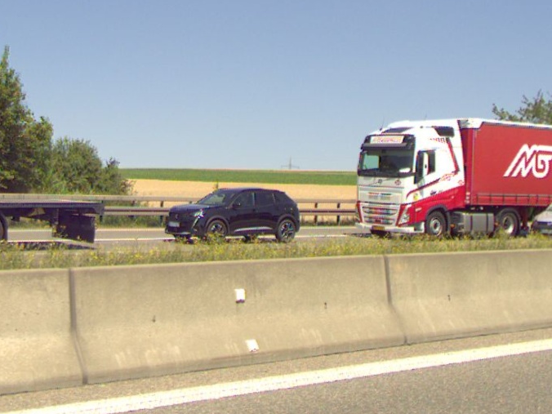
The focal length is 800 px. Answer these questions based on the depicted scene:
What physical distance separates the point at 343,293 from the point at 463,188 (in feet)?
72.6

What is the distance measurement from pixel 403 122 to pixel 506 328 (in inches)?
759

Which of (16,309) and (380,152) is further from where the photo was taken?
(380,152)

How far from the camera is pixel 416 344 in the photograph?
7.90m

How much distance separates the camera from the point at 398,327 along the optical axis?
816 centimetres

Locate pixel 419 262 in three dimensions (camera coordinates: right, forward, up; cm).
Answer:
(140, 873, -54)

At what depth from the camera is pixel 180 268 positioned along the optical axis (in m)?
6.69

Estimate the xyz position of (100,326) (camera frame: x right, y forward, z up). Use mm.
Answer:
(-1358, 6108, -893)

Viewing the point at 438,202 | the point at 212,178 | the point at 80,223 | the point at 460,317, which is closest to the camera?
the point at 460,317

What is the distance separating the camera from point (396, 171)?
27470mm

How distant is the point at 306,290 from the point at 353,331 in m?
0.60

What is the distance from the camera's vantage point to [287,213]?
2455cm

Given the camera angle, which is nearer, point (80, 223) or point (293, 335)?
point (293, 335)

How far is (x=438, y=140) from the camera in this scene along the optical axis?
92.9 ft

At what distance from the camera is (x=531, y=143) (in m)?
31.6

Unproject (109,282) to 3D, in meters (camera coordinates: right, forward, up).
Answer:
(-1.30, 6.19, -0.57)

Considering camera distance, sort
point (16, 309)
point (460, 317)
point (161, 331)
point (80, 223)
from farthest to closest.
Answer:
point (80, 223), point (460, 317), point (161, 331), point (16, 309)

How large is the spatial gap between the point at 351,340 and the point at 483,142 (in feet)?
76.3

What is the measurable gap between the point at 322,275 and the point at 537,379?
76.2 inches

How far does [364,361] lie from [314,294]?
2.83 feet

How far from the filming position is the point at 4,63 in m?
37.2

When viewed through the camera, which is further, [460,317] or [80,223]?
[80,223]

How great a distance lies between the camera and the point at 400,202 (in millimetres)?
27426
